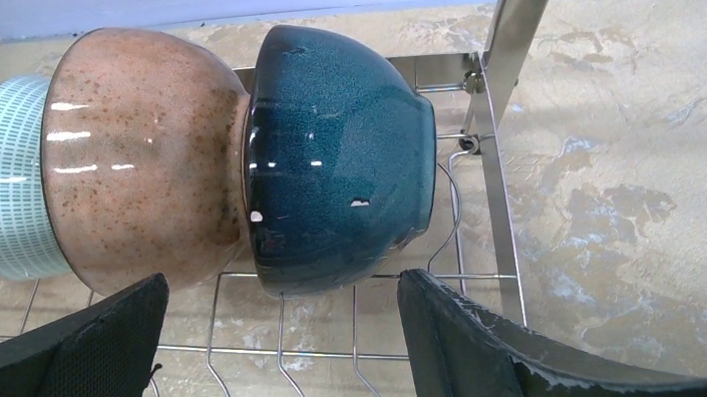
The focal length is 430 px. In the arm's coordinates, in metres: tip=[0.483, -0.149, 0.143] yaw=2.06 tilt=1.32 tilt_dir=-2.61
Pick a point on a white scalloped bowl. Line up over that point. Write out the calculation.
White scalloped bowl: at (3, 181)
Where the gripper would land: (304, 298)
Error right in the image ≈ -0.131 m
Error up in the image ≈ 0.050 m
Image right, in the arm's axes = (cos(yaw), sin(yaw)) = (cos(2.06), sin(2.06)) = (-0.470, 0.883)
Image up, in the arm's axes = (-sin(yaw), cos(yaw)) = (-0.883, -0.470)
Move = error right × image right + error up × image up = -0.131 × (-0.470, 0.883) + 0.050 × (-0.883, -0.470) = (0.017, -0.139) m
New position = tip + move = (0.483, -0.149) + (0.017, -0.139) = (0.500, -0.288) m
Length of the move = √(0.017² + (-0.139)²) = 0.140 m
Lined up before the move (within 0.02 m)? 0.140 ≥ 0.02, so no
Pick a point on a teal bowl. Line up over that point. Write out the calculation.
Teal bowl: at (339, 129)
Where the gripper would land: (304, 298)
Error right in the image ≈ 0.021 m
Error up in the image ≈ 0.044 m
Image right, in the arm's axes = (cos(yaw), sin(yaw)) = (cos(2.06), sin(2.06)) = (-0.470, 0.883)
Image up, in the arm's axes = (-sin(yaw), cos(yaw)) = (-0.883, -0.470)
Move = error right × image right + error up × image up = 0.021 × (-0.470, 0.883) + 0.044 × (-0.883, -0.470) = (-0.049, -0.002) m
New position = tip + move = (0.483, -0.149) + (-0.049, -0.002) = (0.434, -0.151) m
Length of the move = √((-0.049)² + (-0.002)²) = 0.049 m
Lined up before the move (within 0.02 m)? 0.049 ≥ 0.02, so no
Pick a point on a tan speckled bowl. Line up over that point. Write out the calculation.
Tan speckled bowl: at (147, 99)
Where the gripper would land: (304, 298)
Error right in the image ≈ -0.049 m
Error up in the image ≈ 0.061 m
Image right, in the arm's axes = (cos(yaw), sin(yaw)) = (cos(2.06), sin(2.06)) = (-0.470, 0.883)
Image up, in the arm's axes = (-sin(yaw), cos(yaw)) = (-0.883, -0.470)
Move = error right × image right + error up × image up = -0.049 × (-0.470, 0.883) + 0.061 × (-0.883, -0.470) = (-0.031, -0.072) m
New position = tip + move = (0.483, -0.149) + (-0.031, -0.072) = (0.452, -0.221) m
Length of the move = √((-0.031)² + (-0.072)²) = 0.078 m
Lined up before the move (within 0.02 m)? 0.078 ≥ 0.02, so no
